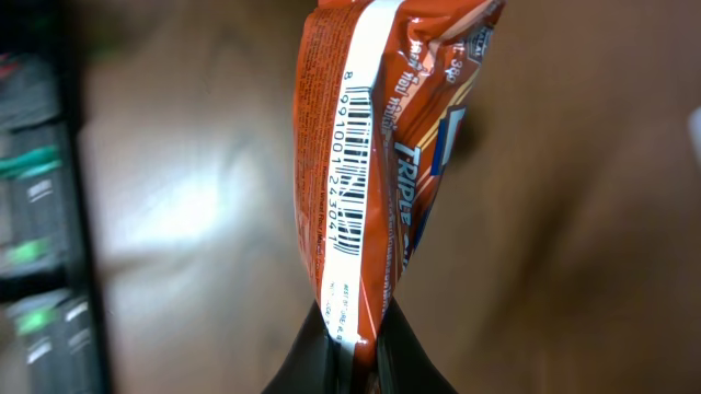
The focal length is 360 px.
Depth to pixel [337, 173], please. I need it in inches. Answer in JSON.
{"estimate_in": 2.8}
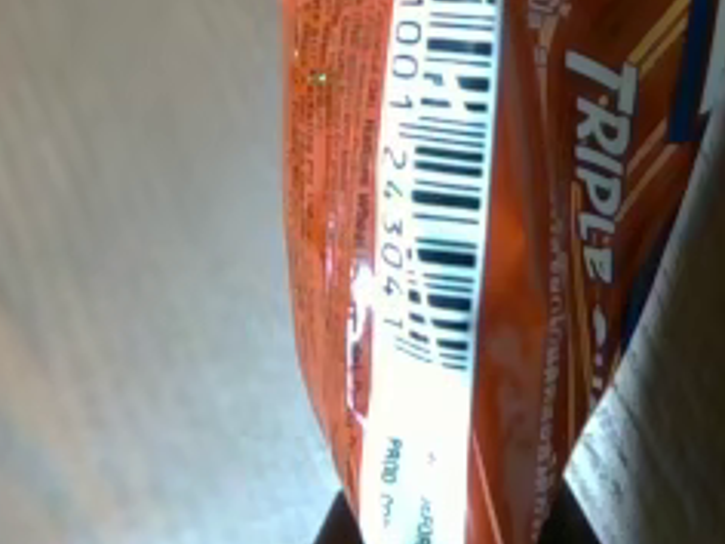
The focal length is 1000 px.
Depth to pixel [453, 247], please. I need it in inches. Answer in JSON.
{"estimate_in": 2.6}
